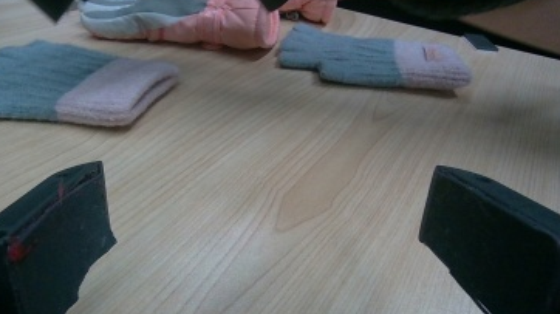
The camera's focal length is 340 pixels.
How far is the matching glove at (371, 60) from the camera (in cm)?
27.7
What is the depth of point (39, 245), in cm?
6.5
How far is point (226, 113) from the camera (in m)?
0.237
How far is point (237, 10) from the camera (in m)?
0.293
